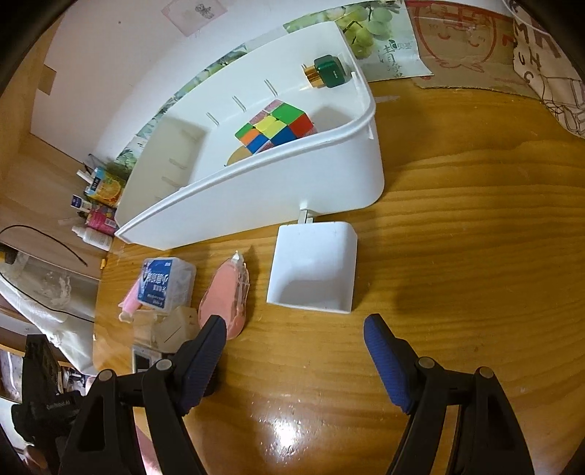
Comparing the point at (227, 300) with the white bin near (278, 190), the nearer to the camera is the white bin near (278, 190).
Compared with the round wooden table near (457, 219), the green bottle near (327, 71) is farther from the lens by 72 mm.
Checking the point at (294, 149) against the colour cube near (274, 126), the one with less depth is the point at (294, 149).
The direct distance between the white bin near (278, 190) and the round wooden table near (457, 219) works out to 129 mm.
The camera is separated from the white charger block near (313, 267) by 142 mm.
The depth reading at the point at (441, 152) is 147 mm.
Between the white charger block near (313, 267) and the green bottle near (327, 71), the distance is 241 mm.
